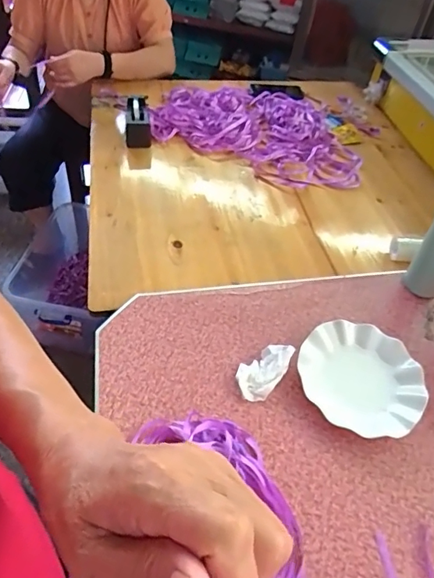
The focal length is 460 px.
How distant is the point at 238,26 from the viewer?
2.303 m

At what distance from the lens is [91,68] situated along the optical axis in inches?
46.59

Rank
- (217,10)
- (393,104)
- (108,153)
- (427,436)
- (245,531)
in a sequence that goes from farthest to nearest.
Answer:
(217,10), (393,104), (108,153), (427,436), (245,531)

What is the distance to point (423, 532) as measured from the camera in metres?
0.591

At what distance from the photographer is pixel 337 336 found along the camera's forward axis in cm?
74.6

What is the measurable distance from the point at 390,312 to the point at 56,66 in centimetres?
104.0

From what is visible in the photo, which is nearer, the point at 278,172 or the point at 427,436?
the point at 427,436

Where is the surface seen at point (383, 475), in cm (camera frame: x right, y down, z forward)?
(21.7, 24.2, 63.0)

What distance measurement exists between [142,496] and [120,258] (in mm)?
727

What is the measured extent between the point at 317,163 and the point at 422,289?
45.3cm

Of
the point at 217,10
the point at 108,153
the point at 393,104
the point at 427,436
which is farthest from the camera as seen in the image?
the point at 217,10

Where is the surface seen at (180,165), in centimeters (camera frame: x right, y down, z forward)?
(-9.0, -30.8, 111.2)

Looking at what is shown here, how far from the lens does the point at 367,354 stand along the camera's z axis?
0.733 metres

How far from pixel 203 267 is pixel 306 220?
25.5 centimetres

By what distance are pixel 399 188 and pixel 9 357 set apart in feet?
3.301

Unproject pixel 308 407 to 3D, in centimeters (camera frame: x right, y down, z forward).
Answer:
(13.0, 16.7, 67.5)

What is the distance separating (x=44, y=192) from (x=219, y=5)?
149.3 cm

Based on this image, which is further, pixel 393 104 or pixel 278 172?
pixel 393 104

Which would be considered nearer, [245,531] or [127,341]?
[245,531]

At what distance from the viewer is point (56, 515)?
0.725 feet

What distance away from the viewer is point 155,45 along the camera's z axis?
136.2 centimetres

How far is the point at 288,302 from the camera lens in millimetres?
801

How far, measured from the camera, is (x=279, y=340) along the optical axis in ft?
2.468
